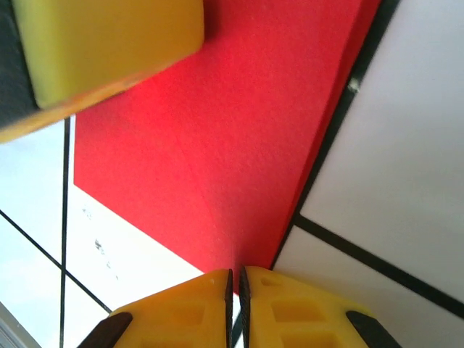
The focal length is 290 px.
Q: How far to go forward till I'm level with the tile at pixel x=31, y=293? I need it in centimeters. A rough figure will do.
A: Approx. 7 centimeters.
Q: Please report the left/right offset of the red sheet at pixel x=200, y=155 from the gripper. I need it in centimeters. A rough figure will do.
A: Just about 1 centimeter left.
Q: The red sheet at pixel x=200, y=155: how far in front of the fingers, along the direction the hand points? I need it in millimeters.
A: Close to 14 millimeters.
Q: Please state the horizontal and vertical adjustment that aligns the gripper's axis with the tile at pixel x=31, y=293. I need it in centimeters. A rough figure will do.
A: Move 14 centimeters left and 8 centimeters down.
